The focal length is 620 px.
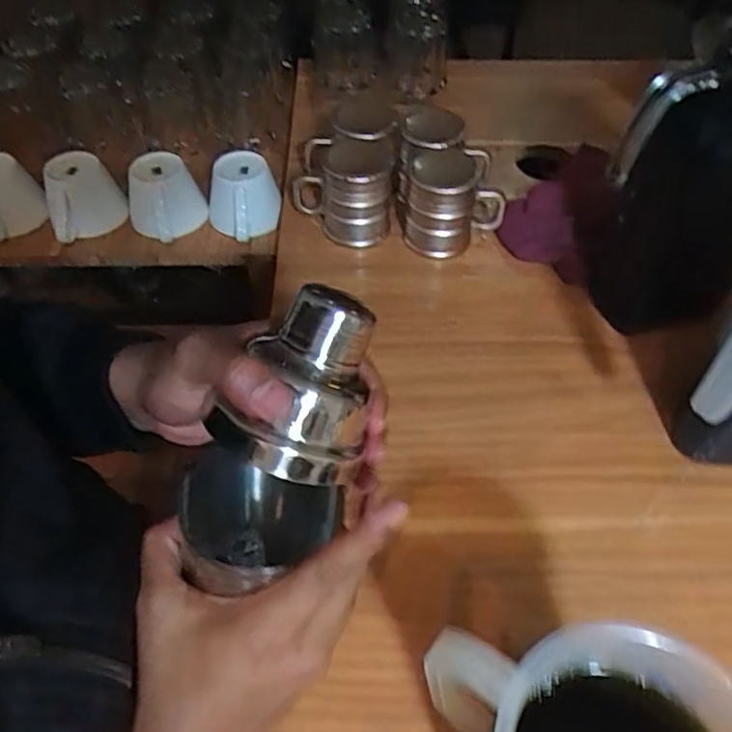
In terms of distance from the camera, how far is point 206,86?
30.01 inches

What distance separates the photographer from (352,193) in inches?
24.67

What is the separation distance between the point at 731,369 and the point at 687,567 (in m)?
0.169

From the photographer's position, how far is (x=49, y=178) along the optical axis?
2.277 ft

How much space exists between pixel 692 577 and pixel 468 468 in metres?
0.180

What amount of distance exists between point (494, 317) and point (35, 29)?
0.699 meters

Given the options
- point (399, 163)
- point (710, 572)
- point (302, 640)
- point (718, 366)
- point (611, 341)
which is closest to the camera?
point (302, 640)

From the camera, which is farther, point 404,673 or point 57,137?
point 57,137

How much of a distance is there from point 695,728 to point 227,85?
0.766 m

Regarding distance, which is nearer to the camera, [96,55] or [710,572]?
[710,572]

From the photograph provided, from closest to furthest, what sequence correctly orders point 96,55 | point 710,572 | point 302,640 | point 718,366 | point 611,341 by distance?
point 302,640, point 718,366, point 710,572, point 611,341, point 96,55

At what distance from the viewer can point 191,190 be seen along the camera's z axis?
712 mm

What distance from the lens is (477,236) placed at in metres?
0.679

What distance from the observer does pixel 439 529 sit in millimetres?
480

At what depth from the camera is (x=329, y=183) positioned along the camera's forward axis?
2.062 feet

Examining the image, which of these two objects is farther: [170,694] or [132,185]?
[132,185]

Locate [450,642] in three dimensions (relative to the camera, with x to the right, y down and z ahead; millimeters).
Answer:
(38, 126, 282)

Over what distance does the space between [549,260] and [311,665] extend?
0.501 metres

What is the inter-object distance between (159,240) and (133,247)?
1.32 inches

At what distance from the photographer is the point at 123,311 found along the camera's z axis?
2.571 ft

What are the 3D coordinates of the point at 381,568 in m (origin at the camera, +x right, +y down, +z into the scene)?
(0.012, 0.149, 0.458)

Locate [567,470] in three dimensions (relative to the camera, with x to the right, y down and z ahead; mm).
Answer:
(166, 86, 512)

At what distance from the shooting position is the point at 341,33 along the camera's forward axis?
757mm
